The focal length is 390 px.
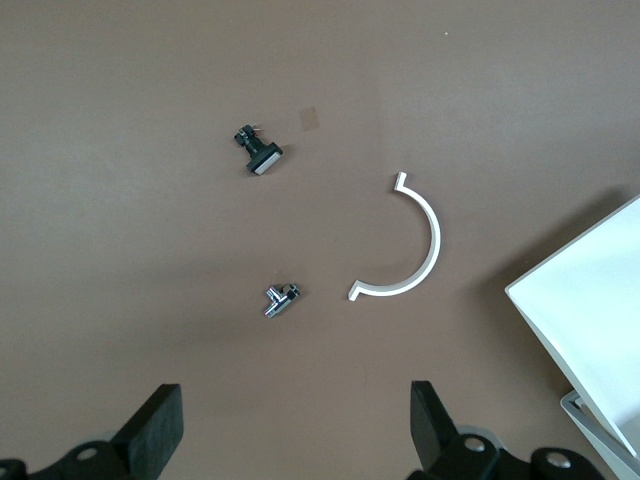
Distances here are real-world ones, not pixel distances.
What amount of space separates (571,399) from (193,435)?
0.59m

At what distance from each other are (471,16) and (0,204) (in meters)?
0.72

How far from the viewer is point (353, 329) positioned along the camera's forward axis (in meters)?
0.58

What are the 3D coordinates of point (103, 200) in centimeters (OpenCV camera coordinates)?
(-32.3, -6.5, 56.7)

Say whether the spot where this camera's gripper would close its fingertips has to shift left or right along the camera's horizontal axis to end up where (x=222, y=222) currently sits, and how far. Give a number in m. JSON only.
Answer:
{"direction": "left", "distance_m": 0.137}

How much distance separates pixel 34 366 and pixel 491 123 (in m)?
0.79

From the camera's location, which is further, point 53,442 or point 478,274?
point 53,442

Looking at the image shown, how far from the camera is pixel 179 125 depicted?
1.791ft

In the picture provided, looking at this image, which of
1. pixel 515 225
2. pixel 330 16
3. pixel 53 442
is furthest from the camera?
pixel 53 442

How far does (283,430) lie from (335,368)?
0.14 meters

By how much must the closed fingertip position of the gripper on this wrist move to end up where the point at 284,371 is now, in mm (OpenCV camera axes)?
(-50, 135, 435)

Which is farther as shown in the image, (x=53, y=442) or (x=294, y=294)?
(x=53, y=442)

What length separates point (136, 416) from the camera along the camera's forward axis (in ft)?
0.41

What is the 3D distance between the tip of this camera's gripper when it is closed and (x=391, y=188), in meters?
0.42

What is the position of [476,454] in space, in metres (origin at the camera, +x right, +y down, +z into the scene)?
(0.040, 0.054, 0.100)

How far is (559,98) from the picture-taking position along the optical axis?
0.52 m

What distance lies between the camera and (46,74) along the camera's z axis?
21.28 inches

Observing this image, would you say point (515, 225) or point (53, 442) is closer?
point (515, 225)

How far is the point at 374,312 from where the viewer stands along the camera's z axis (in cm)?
58.0

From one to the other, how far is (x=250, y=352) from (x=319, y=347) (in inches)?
4.21

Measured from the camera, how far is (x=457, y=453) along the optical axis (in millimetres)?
102

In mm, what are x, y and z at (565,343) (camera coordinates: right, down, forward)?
(341, 140, 540)

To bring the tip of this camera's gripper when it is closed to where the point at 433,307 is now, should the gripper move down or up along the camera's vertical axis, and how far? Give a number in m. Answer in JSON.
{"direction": "down", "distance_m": 0.032}

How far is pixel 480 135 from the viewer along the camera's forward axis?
0.54 metres

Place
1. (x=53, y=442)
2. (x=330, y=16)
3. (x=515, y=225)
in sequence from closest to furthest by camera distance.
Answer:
(x=330, y=16), (x=515, y=225), (x=53, y=442)

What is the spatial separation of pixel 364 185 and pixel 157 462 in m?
0.47

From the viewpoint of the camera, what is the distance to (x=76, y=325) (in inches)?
23.57
